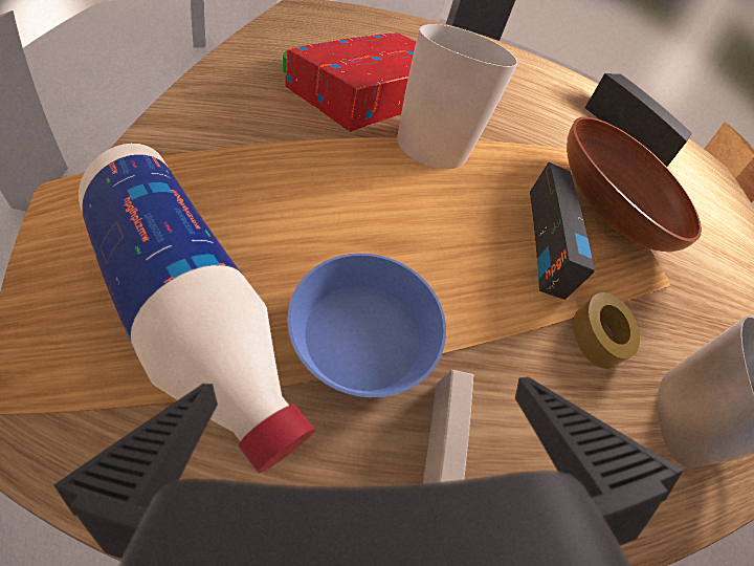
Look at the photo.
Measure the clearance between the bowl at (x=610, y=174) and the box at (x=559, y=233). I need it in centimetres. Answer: 1.0 cm
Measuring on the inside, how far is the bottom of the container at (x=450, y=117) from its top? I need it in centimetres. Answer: 10.4 cm
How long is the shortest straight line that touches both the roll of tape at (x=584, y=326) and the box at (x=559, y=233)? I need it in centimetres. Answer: 1.3 cm
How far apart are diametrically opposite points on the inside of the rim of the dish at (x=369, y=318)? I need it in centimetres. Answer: 7.8 cm
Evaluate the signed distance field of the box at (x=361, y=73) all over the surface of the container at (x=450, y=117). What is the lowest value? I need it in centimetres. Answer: 1.7 cm
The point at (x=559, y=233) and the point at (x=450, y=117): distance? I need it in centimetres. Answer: 11.8 cm
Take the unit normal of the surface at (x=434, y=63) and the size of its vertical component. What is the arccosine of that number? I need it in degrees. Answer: 88 deg
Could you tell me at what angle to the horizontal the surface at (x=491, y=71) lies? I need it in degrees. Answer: 89 deg
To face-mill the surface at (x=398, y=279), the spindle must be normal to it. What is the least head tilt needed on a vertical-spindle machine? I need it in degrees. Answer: 70 deg
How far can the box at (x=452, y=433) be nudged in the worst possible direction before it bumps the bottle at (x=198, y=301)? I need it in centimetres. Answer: 5.9 cm
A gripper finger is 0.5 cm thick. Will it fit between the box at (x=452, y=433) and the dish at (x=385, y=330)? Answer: Yes
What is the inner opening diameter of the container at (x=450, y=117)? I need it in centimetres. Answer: 7.8 cm
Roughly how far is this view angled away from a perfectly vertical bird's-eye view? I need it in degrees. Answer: 34 deg
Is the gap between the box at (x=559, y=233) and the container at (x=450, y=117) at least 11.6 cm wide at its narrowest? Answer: No
